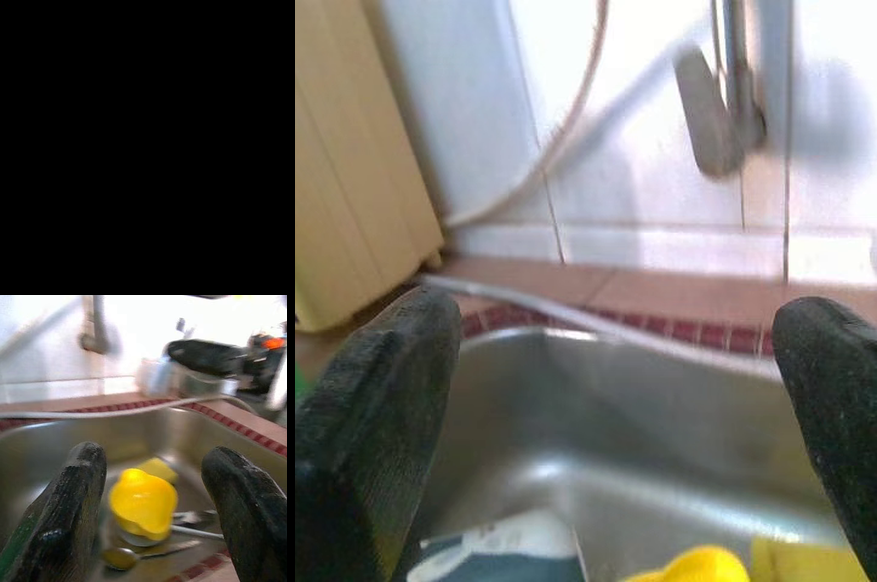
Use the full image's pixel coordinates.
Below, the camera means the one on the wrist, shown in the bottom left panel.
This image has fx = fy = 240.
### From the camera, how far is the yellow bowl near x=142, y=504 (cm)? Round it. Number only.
38

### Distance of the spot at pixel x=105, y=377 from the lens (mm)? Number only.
500

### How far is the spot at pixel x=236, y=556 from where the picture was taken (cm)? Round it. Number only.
8

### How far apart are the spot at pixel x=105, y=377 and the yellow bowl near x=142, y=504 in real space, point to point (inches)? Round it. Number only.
11

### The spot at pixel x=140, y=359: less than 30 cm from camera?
No

